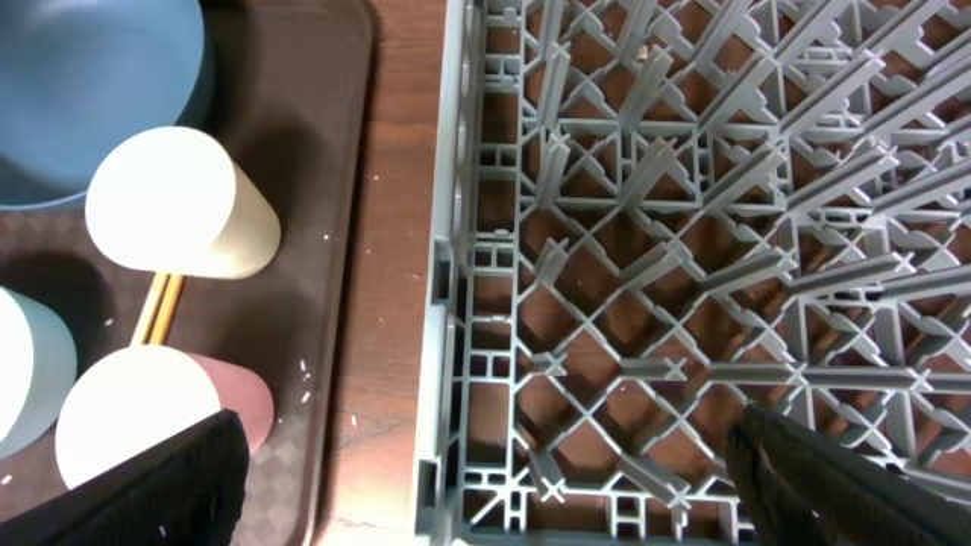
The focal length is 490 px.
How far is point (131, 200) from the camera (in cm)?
24.5
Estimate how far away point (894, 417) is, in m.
0.28
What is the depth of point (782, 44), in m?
0.32
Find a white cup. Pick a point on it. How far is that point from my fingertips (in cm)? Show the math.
Where the fingertips would meet: pixel (479, 451), depth: about 9.5 cm
White cup: pixel (179, 214), depth: about 24.3 cm
Forward = object depth - fingertip depth = 24.3 - 9.5 = 14.8 cm
Right of the fingertips: about -14.9 cm
Down from the fingertips: about -6.3 cm
Straight-line distance = sqrt(forward^2 + right^2 + down^2) = sqrt(14.8^2 + (-14.9)^2 + (-6.3)^2) = 21.9 cm
